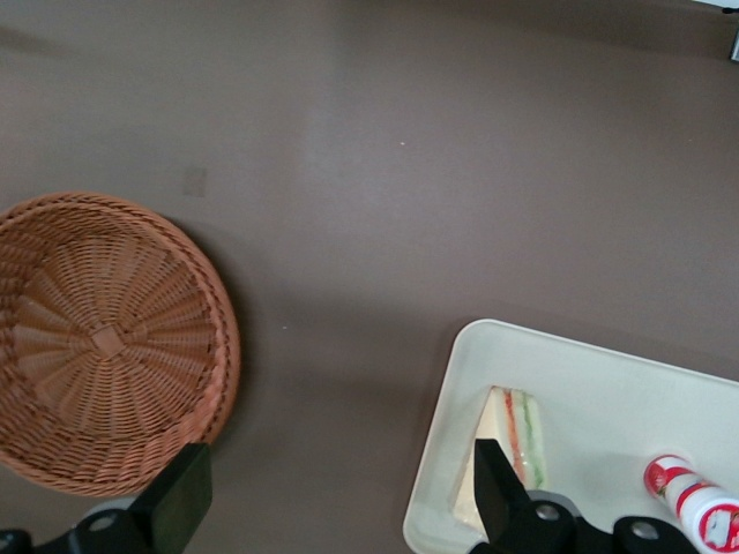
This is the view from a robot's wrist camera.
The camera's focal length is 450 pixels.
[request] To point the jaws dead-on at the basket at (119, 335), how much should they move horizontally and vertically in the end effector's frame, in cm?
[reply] The gripper should go 24.9 centimeters left and 5.0 centimeters down.
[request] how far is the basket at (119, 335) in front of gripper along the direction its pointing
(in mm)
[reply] About 295 millimeters along the axis.
